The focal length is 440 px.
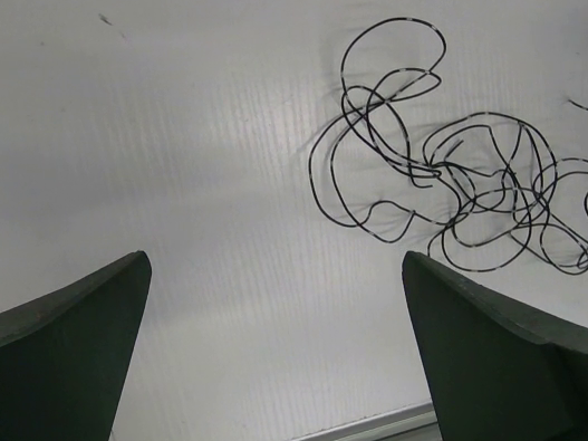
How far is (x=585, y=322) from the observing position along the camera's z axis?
342 mm

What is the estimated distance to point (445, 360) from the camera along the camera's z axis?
4.45 inches

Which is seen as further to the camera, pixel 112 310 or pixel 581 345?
pixel 112 310

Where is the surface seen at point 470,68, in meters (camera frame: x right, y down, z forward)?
(0.108, -0.094, 0.273)

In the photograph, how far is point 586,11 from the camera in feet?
0.936

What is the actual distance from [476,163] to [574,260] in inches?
4.54

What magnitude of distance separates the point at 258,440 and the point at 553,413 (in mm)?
256

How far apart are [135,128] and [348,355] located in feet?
0.638

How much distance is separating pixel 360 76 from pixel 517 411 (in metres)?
0.212

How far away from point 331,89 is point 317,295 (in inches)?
4.93

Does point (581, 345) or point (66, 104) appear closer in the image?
point (581, 345)

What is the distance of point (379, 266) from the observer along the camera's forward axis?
0.932 ft

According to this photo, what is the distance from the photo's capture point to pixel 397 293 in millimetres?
292

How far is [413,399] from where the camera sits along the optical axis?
12.37 inches

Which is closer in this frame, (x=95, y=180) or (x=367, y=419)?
(x=95, y=180)

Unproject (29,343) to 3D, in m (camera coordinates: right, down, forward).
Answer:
(-0.049, 0.022, 0.077)

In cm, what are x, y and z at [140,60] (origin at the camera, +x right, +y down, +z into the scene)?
(-8.2, -8.4, 22.2)

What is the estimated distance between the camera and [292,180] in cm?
25.7

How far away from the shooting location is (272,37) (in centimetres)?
23.8

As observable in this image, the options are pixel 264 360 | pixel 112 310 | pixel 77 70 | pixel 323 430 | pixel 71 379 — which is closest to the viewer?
pixel 71 379

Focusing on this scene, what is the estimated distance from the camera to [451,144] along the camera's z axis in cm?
28.0

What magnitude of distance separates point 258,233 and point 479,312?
0.578ft

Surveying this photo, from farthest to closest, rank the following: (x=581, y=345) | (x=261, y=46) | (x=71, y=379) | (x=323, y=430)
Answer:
(x=323, y=430) → (x=261, y=46) → (x=71, y=379) → (x=581, y=345)
